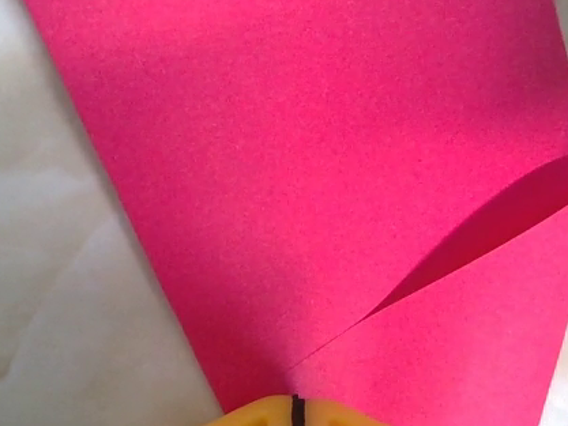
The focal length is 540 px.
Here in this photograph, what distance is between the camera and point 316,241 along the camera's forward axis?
0.095 metres

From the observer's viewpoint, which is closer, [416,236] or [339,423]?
[339,423]

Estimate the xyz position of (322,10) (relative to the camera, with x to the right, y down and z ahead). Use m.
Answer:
(0.007, -0.035, 0.093)

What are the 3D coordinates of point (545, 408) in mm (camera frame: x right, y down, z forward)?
(60, 45, 119)

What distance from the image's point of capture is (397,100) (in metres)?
0.100

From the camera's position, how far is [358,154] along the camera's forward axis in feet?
0.319

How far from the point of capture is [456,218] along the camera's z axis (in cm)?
10.6

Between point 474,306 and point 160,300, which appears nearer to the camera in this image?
point 160,300

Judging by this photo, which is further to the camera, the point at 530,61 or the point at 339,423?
the point at 530,61

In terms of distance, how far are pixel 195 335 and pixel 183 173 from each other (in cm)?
2.7

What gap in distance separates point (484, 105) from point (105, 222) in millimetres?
76

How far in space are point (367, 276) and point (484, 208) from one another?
30 millimetres

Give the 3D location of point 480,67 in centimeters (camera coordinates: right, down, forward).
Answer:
(3.9, -2.9, 10.6)

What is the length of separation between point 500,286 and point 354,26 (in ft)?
0.198

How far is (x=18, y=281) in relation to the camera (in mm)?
78

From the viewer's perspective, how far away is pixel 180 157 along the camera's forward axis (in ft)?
0.282

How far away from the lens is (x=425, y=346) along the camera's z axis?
4.10 inches

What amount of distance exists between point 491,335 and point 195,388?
6.2 centimetres

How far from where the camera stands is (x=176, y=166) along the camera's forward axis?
3.37 inches

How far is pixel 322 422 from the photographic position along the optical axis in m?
0.080

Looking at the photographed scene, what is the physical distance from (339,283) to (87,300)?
0.043 meters
